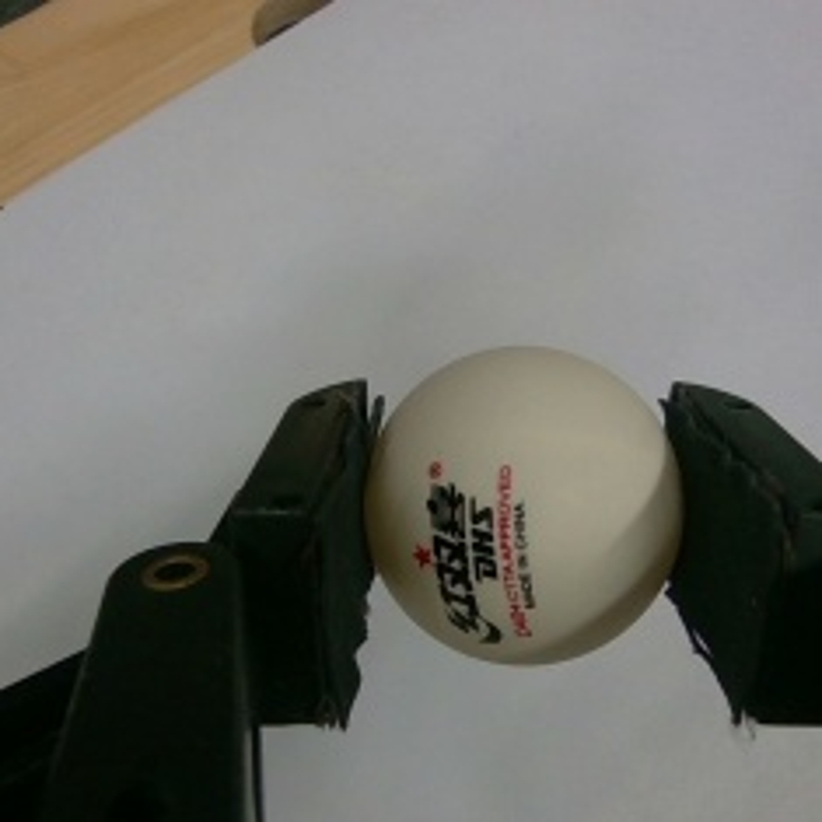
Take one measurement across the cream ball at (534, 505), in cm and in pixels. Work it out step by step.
Actual span ≈ 3.7 cm
Opposite edges: (369, 505), (680, 505)
Span in the image = 680 - 369 = 311 px
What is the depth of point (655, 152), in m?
0.294
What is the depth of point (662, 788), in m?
0.212
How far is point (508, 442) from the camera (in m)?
0.084
